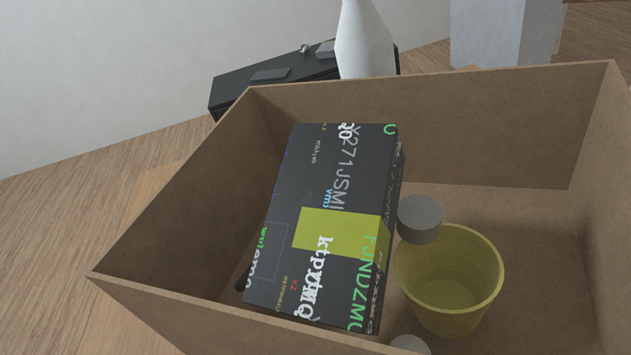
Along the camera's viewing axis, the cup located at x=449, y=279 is 368 millimeters out.
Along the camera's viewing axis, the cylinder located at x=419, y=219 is 310 millimeters out.
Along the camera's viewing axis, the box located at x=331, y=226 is 267 millimeters out.
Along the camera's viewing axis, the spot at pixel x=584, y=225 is 351 millimeters out.
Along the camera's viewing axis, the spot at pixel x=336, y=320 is 236 millimeters out.
